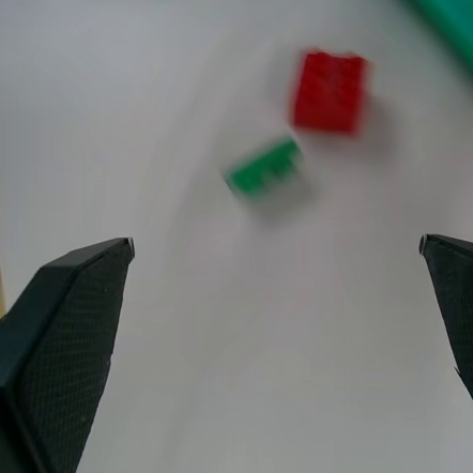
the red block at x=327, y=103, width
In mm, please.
Approx. 31 mm
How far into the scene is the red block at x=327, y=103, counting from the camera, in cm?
Approx. 19.2 cm
